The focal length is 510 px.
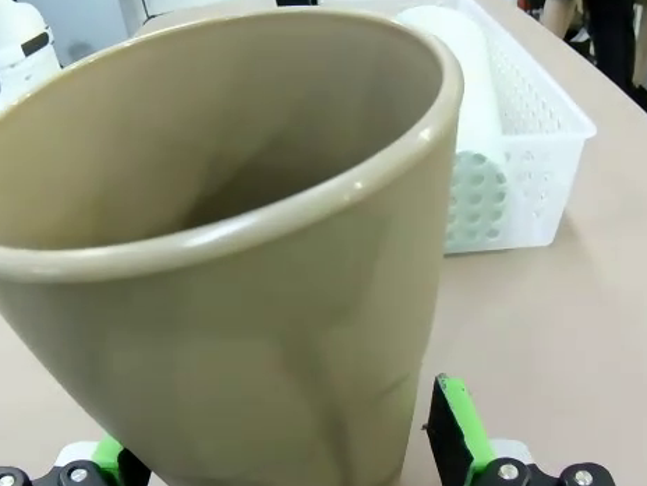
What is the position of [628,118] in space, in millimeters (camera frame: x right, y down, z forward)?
(249, -99, 351)

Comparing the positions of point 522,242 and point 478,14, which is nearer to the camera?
point 522,242

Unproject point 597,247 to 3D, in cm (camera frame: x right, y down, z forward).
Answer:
(15.2, 0.3, 25.3)

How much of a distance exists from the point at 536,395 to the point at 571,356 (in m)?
0.03

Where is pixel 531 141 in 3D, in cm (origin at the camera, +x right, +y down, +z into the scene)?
(9.1, -4.3, 20.5)

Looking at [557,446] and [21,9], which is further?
[21,9]

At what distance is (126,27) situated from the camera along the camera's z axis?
3.43 m

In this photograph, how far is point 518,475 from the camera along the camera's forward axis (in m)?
0.09

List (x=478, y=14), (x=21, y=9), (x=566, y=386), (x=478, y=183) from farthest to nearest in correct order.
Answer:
(x=21, y=9), (x=478, y=14), (x=478, y=183), (x=566, y=386)

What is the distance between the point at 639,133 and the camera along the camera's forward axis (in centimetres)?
33.3

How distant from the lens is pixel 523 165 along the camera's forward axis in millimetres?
215

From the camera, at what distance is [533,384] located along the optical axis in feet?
0.65

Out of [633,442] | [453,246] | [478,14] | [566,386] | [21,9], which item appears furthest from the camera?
[21,9]

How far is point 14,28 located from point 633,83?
2.20 meters

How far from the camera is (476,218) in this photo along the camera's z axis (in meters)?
0.24

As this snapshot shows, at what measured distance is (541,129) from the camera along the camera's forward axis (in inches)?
10.08

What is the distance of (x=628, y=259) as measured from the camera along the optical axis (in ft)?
0.80

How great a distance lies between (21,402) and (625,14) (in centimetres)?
195.0

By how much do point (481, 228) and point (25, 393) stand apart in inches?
9.83

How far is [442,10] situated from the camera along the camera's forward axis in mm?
308

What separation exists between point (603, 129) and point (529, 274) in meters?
0.18

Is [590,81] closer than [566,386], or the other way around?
[566,386]

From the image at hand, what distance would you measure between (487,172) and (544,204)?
0.04 m
